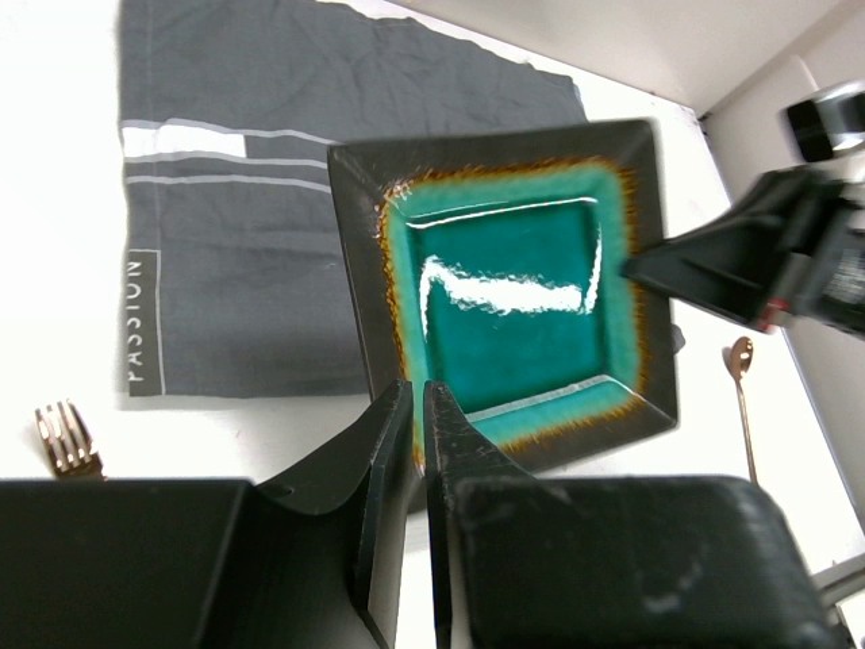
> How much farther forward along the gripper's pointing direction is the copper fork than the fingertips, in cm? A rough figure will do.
about 6 centimetres
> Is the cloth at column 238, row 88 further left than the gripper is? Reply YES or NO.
YES
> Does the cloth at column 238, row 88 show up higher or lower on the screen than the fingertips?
higher
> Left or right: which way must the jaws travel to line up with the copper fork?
left
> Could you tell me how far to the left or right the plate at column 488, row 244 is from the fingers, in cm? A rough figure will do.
right 4 centimetres
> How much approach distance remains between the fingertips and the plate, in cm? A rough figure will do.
about 15 centimetres
